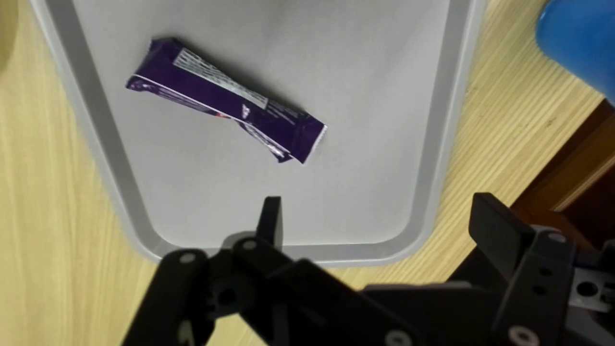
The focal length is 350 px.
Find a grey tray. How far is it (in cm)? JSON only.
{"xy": [365, 72], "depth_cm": 27.8}
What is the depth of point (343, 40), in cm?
26.4
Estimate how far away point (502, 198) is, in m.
0.356
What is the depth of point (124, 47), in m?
0.262
